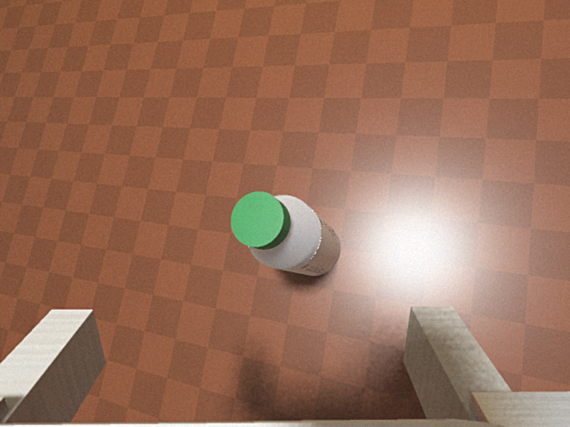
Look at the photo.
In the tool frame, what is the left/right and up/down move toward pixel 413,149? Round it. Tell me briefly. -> Correction is 5 inches right and 1 inch up.
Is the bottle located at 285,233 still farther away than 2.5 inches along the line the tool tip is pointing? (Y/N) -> Y
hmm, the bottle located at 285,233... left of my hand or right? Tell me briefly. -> Should be right.
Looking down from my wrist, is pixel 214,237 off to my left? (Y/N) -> Y
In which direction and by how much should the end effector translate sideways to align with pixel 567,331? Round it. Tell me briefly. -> Just about 8 inches right.
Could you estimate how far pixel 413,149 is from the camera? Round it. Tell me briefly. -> About 12 inches.
